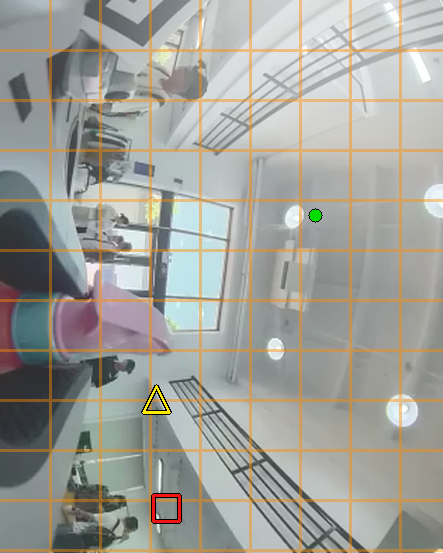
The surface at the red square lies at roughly 9.3 feet from the camera.
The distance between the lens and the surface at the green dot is 16.0 feet.
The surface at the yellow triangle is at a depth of 11.4 feet.
